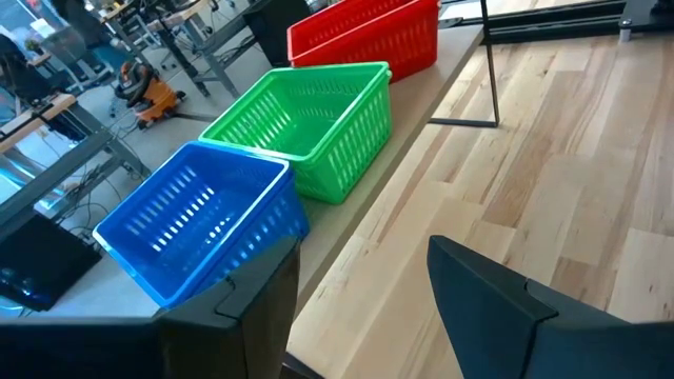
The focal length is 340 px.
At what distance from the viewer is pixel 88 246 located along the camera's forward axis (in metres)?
2.376

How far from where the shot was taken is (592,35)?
0.518 metres

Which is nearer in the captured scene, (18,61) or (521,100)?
(521,100)

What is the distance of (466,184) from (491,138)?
87 millimetres

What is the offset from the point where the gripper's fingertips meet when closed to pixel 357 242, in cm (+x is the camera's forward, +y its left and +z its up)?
(32.2, -1.3, -4.4)

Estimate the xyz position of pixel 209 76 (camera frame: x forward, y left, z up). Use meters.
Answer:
(3.318, 1.274, 1.137)

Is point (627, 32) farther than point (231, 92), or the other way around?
point (231, 92)

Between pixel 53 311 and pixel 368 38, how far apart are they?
2799mm

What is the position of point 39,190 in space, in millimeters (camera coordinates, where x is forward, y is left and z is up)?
(2257, 2008, 17)

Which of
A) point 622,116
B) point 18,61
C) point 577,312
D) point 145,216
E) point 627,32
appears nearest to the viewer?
point 577,312

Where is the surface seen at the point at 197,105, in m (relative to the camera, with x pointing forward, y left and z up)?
(3.513, 1.467, 0.897)

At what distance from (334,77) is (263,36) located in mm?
2951

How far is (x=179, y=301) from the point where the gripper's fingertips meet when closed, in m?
0.129

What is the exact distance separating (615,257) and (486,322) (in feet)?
1.033

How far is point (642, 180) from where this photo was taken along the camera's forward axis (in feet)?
1.107

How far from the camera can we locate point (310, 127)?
1.235 feet

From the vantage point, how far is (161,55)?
11.698 ft

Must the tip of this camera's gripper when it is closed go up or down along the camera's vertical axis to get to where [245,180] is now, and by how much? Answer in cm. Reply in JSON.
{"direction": "up", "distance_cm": 3.0}

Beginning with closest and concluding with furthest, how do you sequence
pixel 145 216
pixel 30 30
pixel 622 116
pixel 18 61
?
pixel 145 216, pixel 622 116, pixel 18 61, pixel 30 30

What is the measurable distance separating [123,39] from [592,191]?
4.000 meters

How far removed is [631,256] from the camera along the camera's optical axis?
0.297 metres

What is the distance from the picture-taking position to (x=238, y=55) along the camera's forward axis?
3.232 m

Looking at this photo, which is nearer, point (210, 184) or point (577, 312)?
point (577, 312)

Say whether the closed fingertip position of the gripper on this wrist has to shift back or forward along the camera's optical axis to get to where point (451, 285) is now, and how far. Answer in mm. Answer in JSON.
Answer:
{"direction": "back", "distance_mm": 21}

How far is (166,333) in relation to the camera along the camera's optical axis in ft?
0.115

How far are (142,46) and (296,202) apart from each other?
13.246ft

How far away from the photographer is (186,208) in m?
0.325
